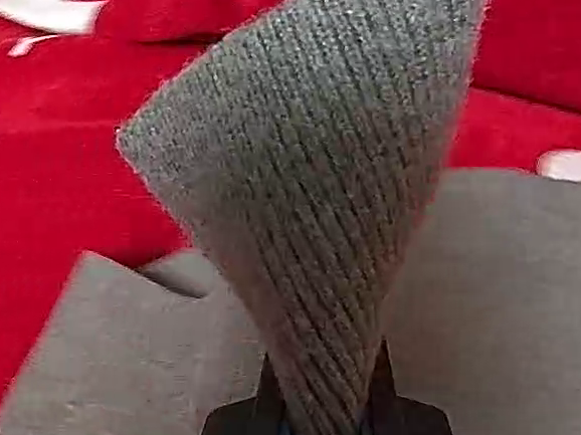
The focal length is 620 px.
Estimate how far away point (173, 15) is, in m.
0.382
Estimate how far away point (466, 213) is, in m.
0.281
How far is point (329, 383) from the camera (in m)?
0.095
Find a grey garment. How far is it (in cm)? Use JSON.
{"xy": [298, 149], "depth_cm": 8.4}
